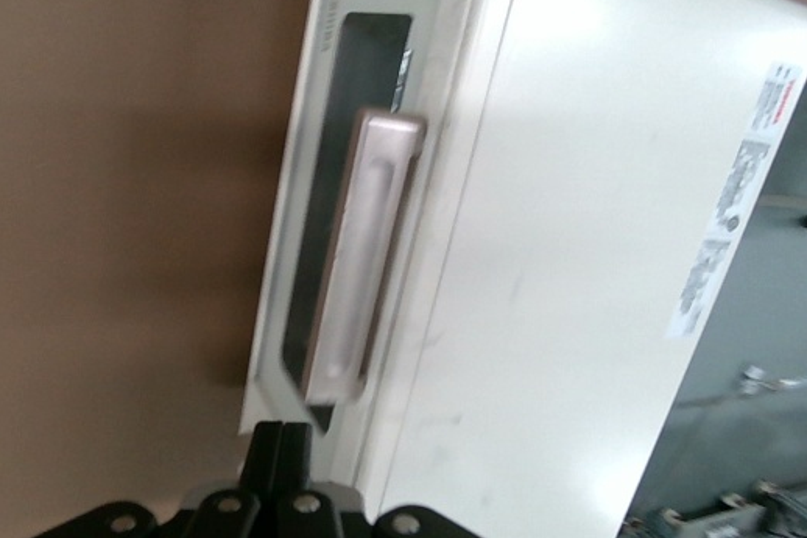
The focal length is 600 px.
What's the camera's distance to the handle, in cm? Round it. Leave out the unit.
25
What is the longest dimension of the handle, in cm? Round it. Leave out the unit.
13
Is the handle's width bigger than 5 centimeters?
no
